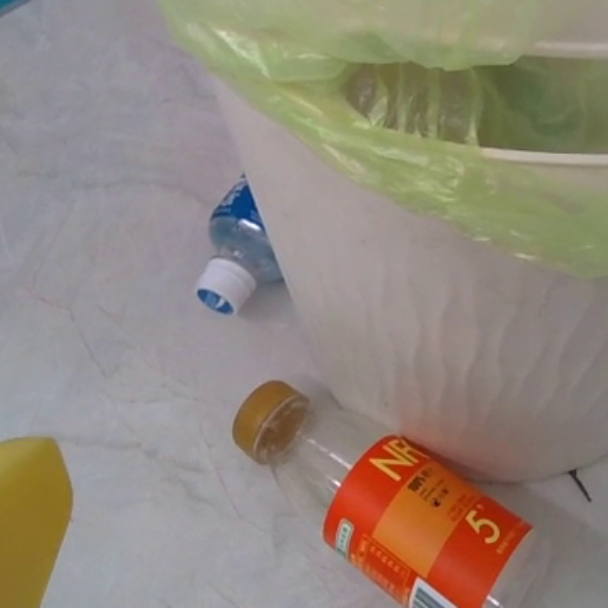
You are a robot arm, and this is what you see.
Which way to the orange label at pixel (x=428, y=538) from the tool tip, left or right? My answer: right.
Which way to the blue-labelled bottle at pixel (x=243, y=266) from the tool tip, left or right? My answer: left.
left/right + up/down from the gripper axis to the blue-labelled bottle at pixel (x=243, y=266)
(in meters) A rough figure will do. Shift 0.08 m left and 0.12 m down.
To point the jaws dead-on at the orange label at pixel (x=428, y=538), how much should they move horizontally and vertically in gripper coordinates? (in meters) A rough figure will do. Move the gripper 0.02 m right and 0.16 m down.
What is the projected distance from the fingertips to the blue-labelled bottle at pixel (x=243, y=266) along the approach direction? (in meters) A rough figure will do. Approx. 0.27 m.
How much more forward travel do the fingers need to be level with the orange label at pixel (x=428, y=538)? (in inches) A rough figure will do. Around 4 in forward.
